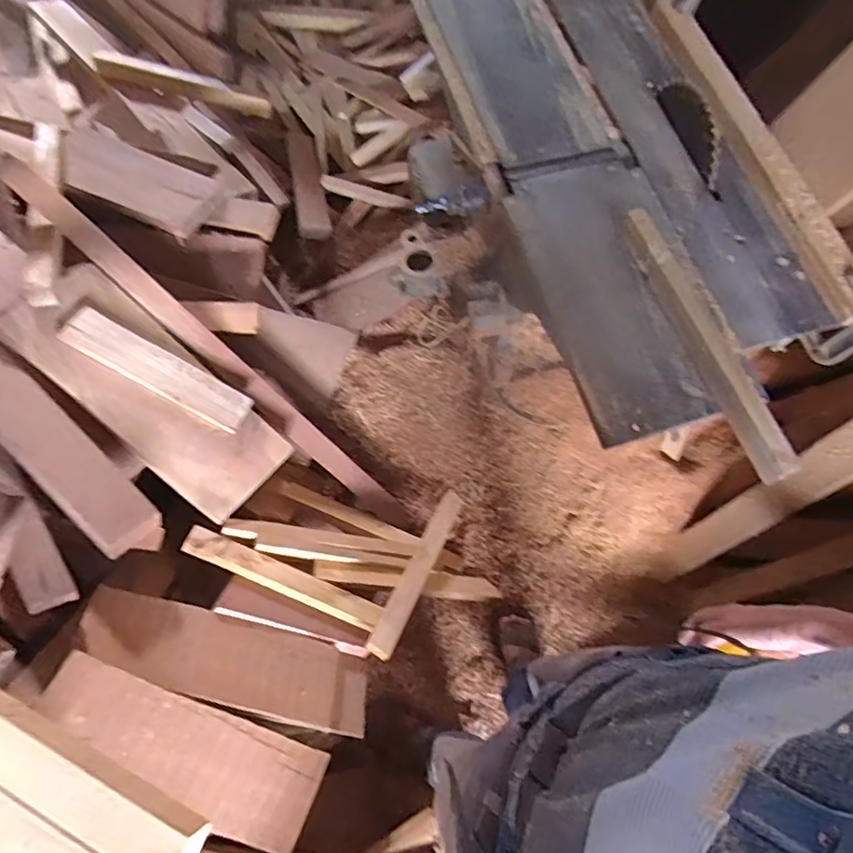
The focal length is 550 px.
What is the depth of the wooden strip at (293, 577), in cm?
106.4
